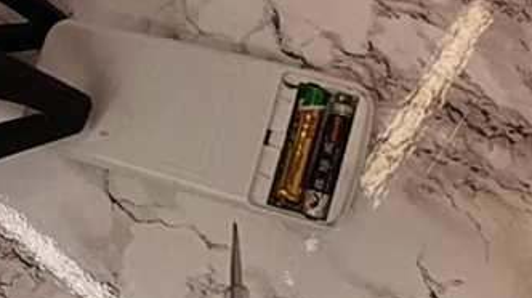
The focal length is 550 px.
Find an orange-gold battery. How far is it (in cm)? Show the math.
Location: (310, 106)
Endpoints: (283, 208), (315, 85)
Apparent size = sqrt((315 - 283)^2 + (208 - 85)^2) = 127 px
Real size: about 4.5 cm
Depth = focal length * real size / apparent size = 550 * 4.5 / 127 = 19.5 cm
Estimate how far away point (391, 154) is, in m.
0.199
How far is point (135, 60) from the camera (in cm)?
20.7
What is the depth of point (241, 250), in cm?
20.8
